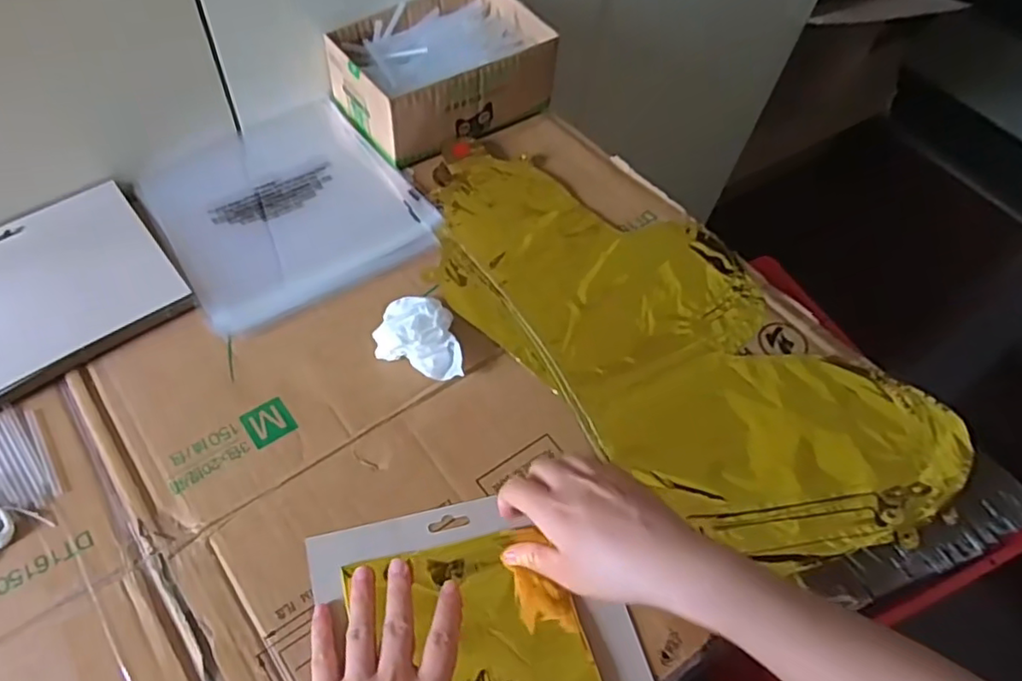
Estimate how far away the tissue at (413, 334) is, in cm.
47.6
